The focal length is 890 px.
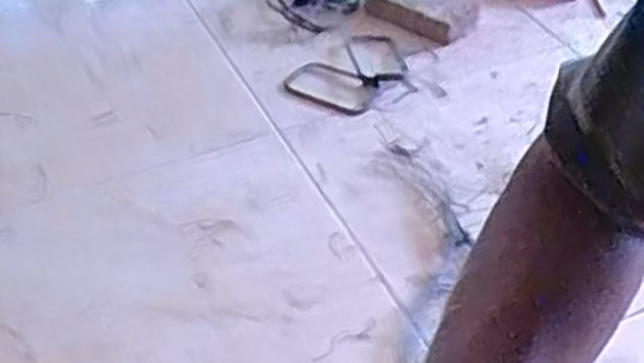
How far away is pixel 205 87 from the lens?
1271 millimetres

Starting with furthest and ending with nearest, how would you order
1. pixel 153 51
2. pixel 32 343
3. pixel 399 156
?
pixel 153 51, pixel 399 156, pixel 32 343

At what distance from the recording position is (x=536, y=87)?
126.3cm

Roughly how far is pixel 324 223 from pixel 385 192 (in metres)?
0.092

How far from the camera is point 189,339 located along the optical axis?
983mm

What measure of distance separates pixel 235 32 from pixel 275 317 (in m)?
0.570

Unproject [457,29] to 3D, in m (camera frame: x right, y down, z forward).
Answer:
(0.216, -0.242, 1.408)

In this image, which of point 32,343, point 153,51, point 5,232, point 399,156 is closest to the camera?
point 32,343

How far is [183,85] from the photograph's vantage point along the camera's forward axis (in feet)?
4.114

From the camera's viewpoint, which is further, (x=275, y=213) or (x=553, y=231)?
(x=275, y=213)

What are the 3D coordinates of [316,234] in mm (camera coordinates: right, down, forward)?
(-6, 64, 1089)

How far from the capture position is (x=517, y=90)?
1262 mm

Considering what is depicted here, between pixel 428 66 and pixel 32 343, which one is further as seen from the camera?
pixel 428 66

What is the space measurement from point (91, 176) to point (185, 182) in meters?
0.114

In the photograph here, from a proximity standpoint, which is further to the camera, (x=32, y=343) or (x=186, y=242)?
(x=186, y=242)

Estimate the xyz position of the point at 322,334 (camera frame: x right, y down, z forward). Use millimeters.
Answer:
(0, 169, 978)

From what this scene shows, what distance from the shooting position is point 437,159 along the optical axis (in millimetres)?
1167

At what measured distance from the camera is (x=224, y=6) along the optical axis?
1.470 metres

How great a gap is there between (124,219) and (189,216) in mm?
76

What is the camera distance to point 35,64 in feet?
4.065

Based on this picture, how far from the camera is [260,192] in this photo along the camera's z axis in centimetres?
114.7

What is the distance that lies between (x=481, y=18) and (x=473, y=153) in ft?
1.132

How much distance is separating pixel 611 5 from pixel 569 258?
3.812 ft
